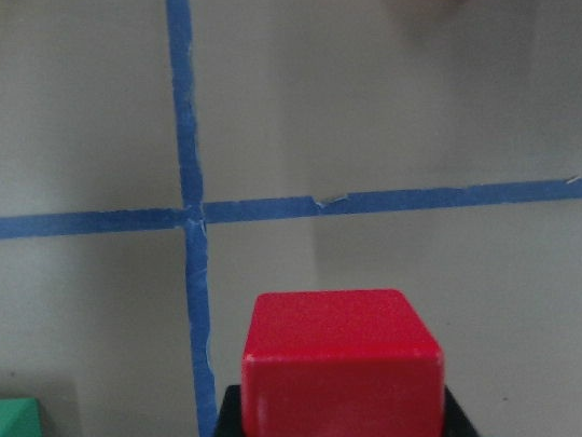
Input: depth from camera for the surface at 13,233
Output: It's roughly 8.8 in from the lens.
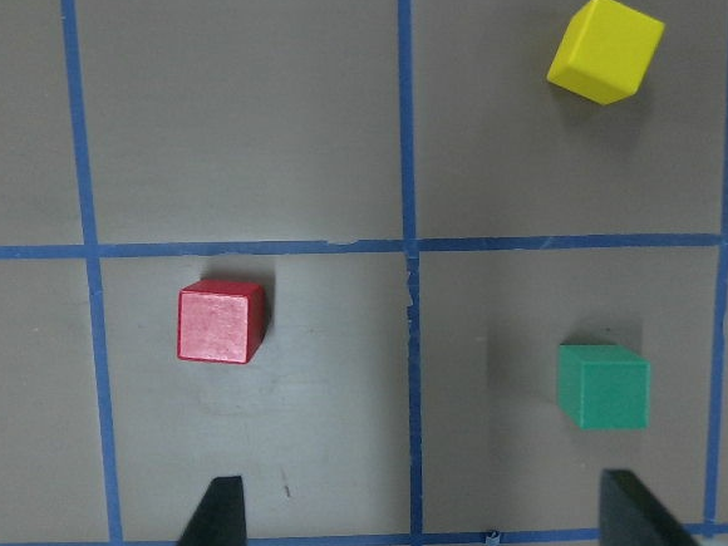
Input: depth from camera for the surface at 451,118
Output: It's roughly 16.9 in from the lens.
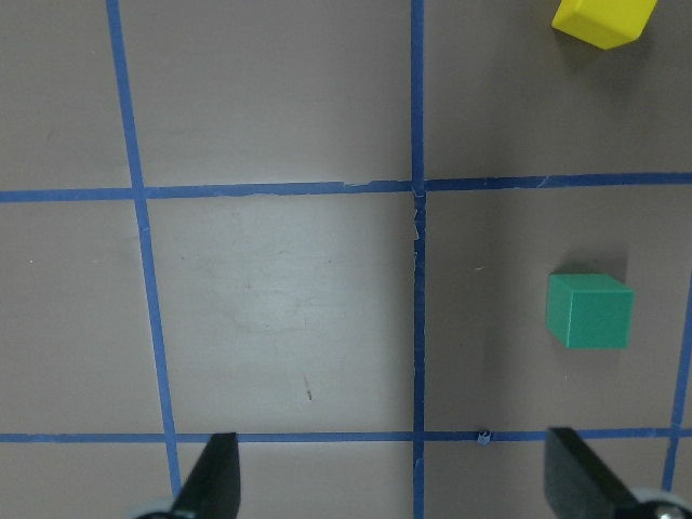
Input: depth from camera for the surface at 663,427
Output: It's roughly 18.5 in from the lens.
